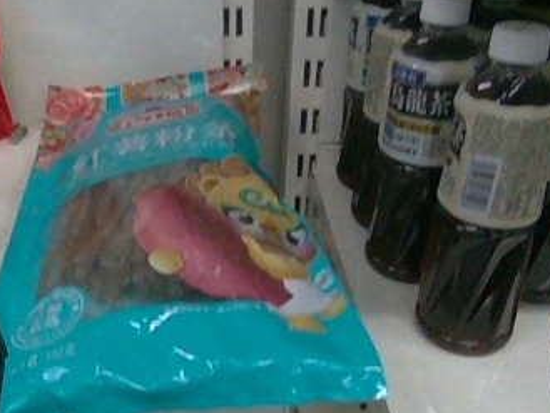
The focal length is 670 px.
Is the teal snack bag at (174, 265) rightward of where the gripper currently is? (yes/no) No
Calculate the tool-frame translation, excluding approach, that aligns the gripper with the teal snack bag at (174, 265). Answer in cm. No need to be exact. Left by 3 centimeters, down by 15 centimeters
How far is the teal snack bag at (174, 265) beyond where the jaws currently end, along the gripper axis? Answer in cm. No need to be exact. 22 centimeters
